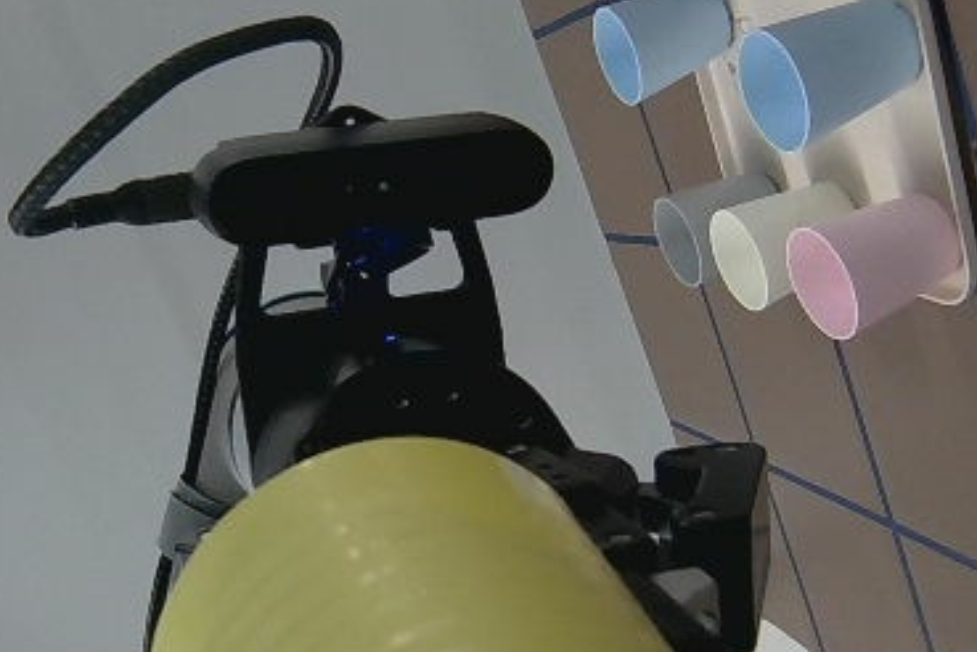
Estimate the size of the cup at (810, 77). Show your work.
Actual size: about 10.3 cm
Endpoints: (745, 102), (916, 38)
Size in pixels = sqrt((916 - 745)^2 + (102 - 38)^2) = 183 px
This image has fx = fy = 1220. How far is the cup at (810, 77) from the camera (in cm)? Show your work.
Depth = focal length * actual size / size in pixels = 1220 * 10.3 / 183 = 68.7 cm
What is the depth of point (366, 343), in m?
0.30
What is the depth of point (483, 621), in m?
0.14
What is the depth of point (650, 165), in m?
1.21
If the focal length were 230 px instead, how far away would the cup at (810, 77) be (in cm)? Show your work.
Depth = focal length * actual size / size in pixels = 230 * 10.3 / 183 = 12.9 cm
